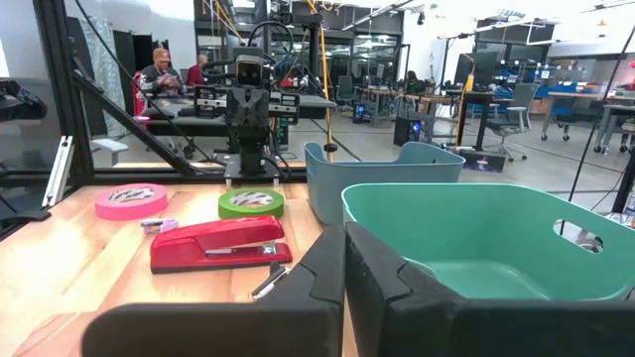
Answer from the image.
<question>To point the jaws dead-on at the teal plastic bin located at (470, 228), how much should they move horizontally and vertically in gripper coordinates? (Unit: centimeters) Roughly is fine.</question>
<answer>Right: 21 centimeters; down: 17 centimeters</answer>
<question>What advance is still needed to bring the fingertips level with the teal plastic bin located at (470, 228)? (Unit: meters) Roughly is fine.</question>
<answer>0.30 meters</answer>
